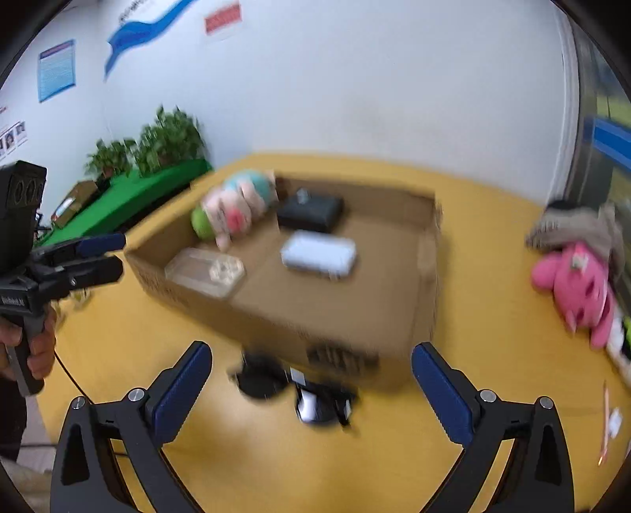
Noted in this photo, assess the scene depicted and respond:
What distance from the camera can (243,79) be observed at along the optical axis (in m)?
0.790

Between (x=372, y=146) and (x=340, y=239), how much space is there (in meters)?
0.582

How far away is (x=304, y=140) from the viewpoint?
90.2 cm

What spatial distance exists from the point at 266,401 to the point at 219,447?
0.254ft

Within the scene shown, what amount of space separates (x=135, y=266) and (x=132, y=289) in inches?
4.48

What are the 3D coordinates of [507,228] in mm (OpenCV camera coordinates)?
(494, -111, 463)

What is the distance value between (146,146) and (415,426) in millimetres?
1463

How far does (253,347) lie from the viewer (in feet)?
0.918

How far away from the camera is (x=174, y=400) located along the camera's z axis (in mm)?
67

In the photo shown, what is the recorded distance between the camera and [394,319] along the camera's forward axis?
299mm

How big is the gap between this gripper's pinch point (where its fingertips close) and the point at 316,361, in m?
0.118

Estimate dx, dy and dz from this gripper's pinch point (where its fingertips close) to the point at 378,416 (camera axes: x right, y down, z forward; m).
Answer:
(0.068, 0.114, 0.086)

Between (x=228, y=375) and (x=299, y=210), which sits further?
(x=299, y=210)

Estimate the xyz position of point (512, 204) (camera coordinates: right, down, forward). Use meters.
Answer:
(0.651, -0.220, 0.567)

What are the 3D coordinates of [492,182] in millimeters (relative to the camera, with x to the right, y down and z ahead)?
(657, -327, 664)

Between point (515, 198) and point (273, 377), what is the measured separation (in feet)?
3.016

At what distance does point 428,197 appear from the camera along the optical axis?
0.400m

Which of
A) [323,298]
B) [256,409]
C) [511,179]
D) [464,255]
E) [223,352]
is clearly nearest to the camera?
[256,409]

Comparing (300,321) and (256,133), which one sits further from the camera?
(256,133)

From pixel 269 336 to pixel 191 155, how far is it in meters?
1.264

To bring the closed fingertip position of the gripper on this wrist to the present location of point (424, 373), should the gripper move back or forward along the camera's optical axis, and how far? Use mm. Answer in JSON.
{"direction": "back", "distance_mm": 37}

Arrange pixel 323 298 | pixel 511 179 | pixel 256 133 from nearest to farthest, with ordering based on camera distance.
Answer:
pixel 323 298 < pixel 511 179 < pixel 256 133

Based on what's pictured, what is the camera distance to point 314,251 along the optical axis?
377 mm

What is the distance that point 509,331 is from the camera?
0.264 meters

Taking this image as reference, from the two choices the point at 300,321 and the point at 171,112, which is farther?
the point at 171,112

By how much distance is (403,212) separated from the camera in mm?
440

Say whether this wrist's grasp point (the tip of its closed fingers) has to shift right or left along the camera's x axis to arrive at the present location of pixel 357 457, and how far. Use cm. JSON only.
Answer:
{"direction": "right", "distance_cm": 4.3}
